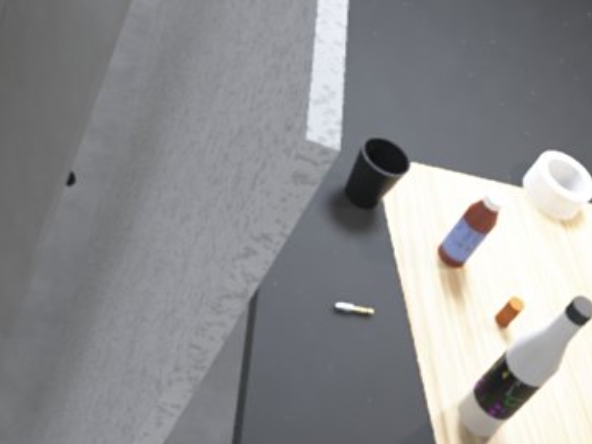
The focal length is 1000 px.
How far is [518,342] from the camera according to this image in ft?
3.622

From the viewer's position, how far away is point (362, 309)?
48.66 inches

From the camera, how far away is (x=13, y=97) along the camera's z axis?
182.4cm

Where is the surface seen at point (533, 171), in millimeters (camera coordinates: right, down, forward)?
(369, -79, 1536)

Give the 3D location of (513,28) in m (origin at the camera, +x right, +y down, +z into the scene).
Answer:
(0.411, -0.368, 1.877)

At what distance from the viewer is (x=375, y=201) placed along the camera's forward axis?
1.359 metres

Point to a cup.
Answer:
(370,180)

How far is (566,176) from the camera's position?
5.177 ft

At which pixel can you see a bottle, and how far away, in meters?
(522, 370), 1.097 meters

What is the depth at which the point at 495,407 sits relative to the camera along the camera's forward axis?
1.143 m

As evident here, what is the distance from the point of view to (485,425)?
116.7 centimetres

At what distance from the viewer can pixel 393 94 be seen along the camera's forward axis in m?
1.576
